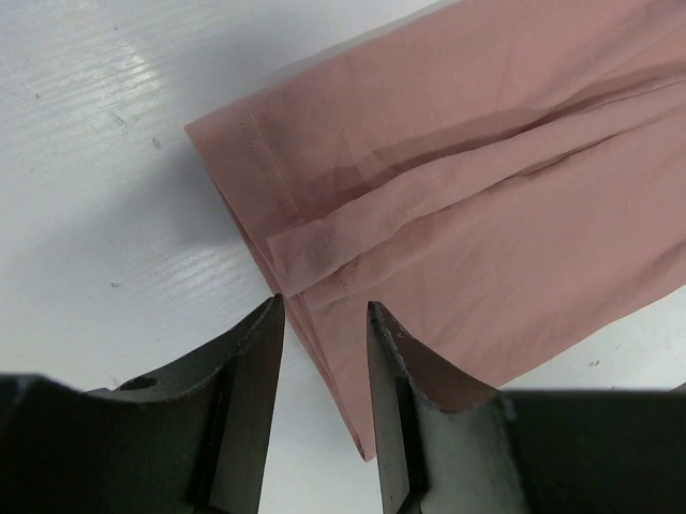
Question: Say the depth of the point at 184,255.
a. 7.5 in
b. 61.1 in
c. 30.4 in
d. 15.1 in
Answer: a. 7.5 in

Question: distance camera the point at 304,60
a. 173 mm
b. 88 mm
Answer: a. 173 mm

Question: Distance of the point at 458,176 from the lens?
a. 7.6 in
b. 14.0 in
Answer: a. 7.6 in

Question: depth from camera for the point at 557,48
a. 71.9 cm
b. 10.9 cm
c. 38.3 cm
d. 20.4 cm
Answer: d. 20.4 cm

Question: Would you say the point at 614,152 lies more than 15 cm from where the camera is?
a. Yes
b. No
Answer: a. Yes

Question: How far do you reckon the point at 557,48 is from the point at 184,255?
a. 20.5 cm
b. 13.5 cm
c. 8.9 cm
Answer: a. 20.5 cm

